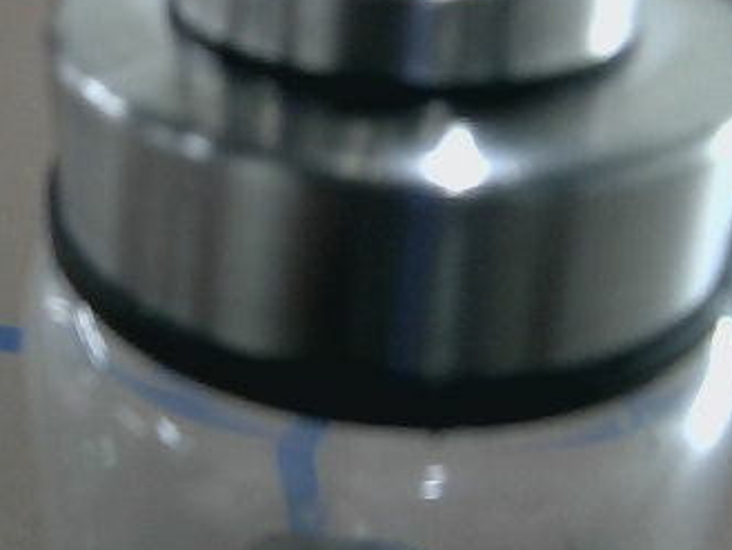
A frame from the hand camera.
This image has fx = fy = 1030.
Estimate, in the real 3D scene, the distance from the spot at x=47, y=375 to the spot at x=81, y=539. -> approximately 58mm
Estimate, in the real 3D scene, the distance from the spot at x=323, y=323 to the spot at x=530, y=230. -> approximately 63mm
Estimate, in the real 3D scene, the distance from the spot at x=239, y=83 to the spot at x=210, y=99. -> approximately 13mm
Give the depth of the spot at x=239, y=83 relative to the camera. -> approximately 308mm
Compare the depth of the spot at x=81, y=539 and the spot at x=323, y=323; which is closer to the camera? -> the spot at x=81, y=539
Which one is closer to the lens, the spot at x=92, y=493 or the spot at x=210, y=99, in this image? -> the spot at x=92, y=493
depth of the spot at x=47, y=375 -> approximately 281mm
